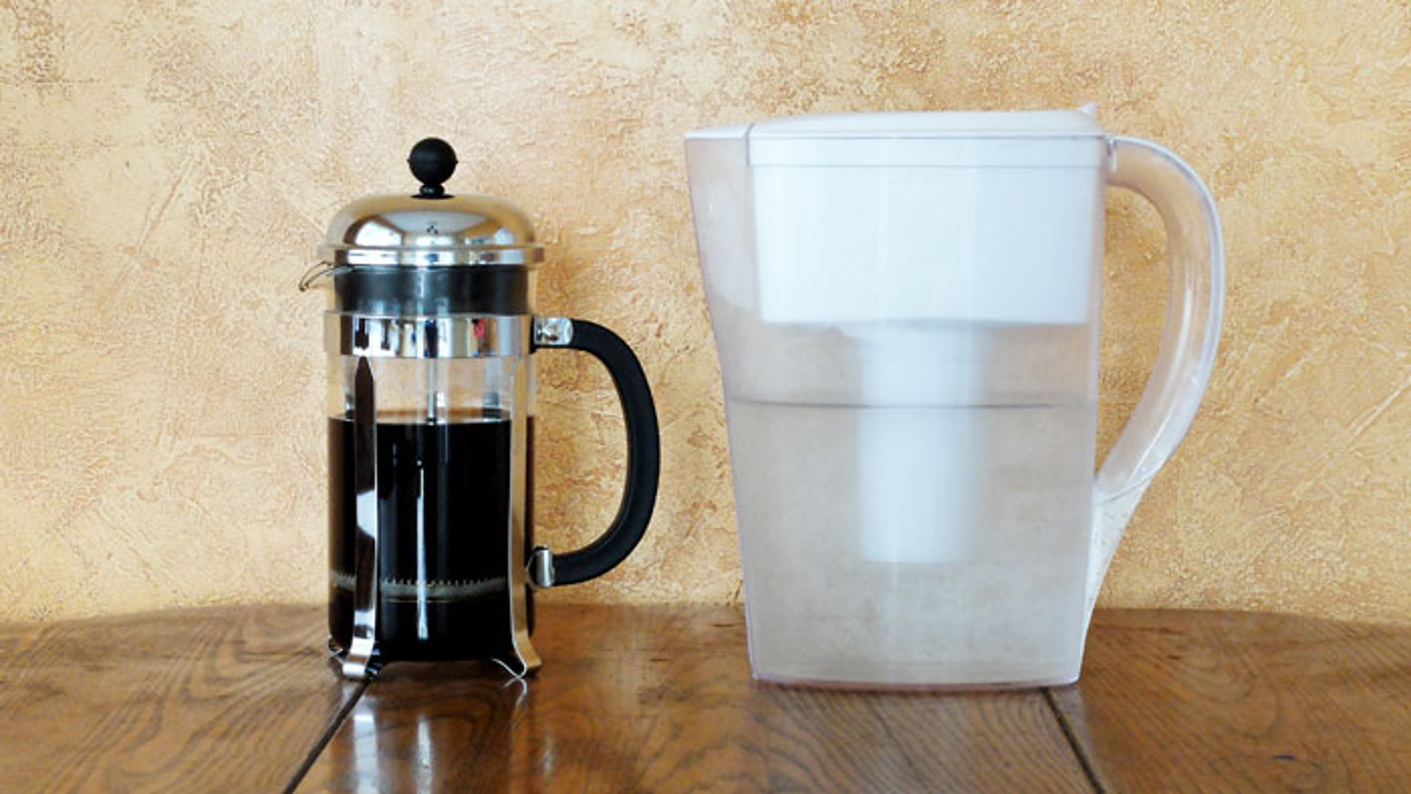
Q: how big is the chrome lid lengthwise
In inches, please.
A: ~3.7 inches
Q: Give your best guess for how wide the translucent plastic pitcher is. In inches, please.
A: ~10.3 inches
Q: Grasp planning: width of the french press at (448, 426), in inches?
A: ~6.0 inches
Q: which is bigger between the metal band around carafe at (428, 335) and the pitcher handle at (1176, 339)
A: the pitcher handle
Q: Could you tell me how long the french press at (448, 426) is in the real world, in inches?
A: ~9.5 inches
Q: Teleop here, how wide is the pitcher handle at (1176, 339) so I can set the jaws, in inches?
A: ~1.0 inches
